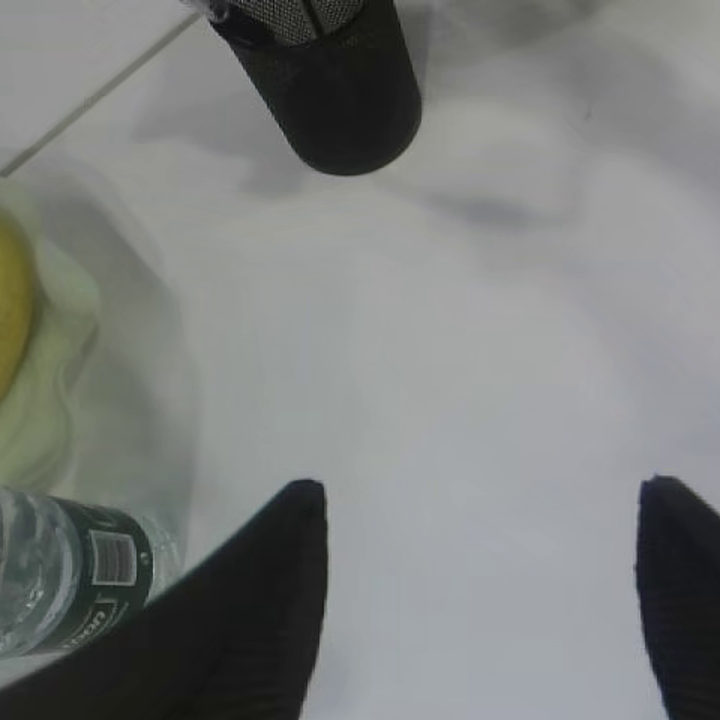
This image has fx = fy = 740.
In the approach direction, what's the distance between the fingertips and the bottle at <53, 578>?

11.0 centimetres.

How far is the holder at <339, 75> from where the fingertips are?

26.6 centimetres.

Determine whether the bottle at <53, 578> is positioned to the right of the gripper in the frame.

Nope.

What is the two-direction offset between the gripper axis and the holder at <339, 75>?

Left 6.1 centimetres / up 6.2 centimetres.

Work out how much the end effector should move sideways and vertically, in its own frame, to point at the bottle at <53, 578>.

Left 14.7 centimetres / down 10.0 centimetres.

